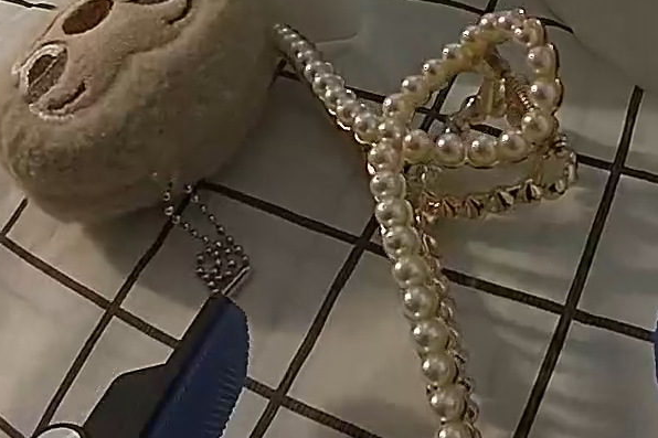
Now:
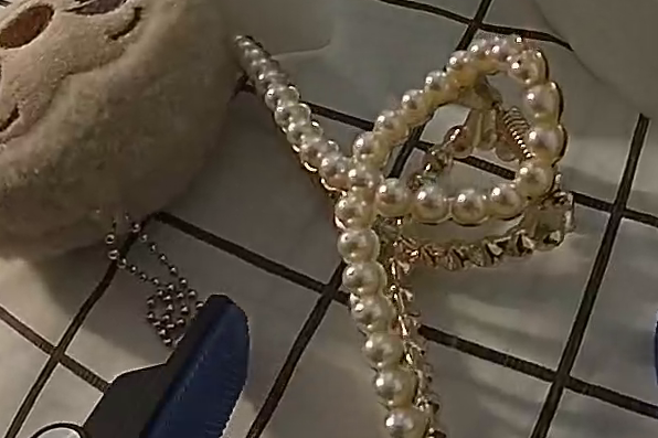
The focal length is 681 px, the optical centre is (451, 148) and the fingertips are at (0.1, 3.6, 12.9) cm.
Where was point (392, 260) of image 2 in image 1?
[417, 210]
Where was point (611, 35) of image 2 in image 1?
[605, 16]
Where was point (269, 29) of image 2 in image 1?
[305, 19]
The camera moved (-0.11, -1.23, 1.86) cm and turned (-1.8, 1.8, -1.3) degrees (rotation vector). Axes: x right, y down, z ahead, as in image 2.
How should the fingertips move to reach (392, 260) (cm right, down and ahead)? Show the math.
Match in image 1: (417, 210)
Lens distortion: small
Corrected for the turn = (417, 210) rotated by (1.8, -1.8, 1.3) degrees = (394, 188)
Disparity in y = 188 - 260 = -72 px
Pixels from centre = 188 - 148 = 40 px
Depth = (focal length * move down - pixels from centre * move ahead) / disparity = (681 * (-1.23) - 40 * 1.86) / (-72) = (-837.63 - 74.4) / (-72) = -912.03 / (-72) = 12.7 cm
Right of the camera = (x - centre x) * depth / focal length = (392 - 451) * 12.7 / 681 = -1.1 cm
Down from the camera = (y - centre y) * depth / focal length = (260 - 148) * 12.7 / 681 = 2.1 cm
From the fingertips = (right, down, depth) - fingertips = (-1.1, 2.1, 12.7) - (0.1, 3.6, 12.9) = (-1.2, -1.5, -0.2) cm
If I closed now, would that point be between the fingertips? maybe
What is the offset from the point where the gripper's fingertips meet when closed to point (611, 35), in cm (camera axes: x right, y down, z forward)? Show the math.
Match in image 1: (605, 16)
Lens distortion: small
Corrected for the turn = (605, 16) rotated by (1.8, -1.8, 1.3) degrees = (587, -2)
Disparity in y = -2 - 35 = -37 px
Pixels from centre = -2 - 148 = -150 px
Depth = (focal length * move down - pixels from centre * move ahead) / disparity = (681 * (-1.23) - (-150) * 1.86) / (-37) = (-837.63 - (-279)) / (-37) = -558.63 / (-37) = 15.1 cm
Right of the camera ≈ 3.7 cm
Down from the camera ≈ -2.6 cm
From the fingertips = (right, down, depth) - fingertips = (3.7, -2.6, 15.1) - (0.1, 3.6, 12.9) = (3.6, -6.2, 2.2) cm
If I closed now, would that point be between the fingertips? no
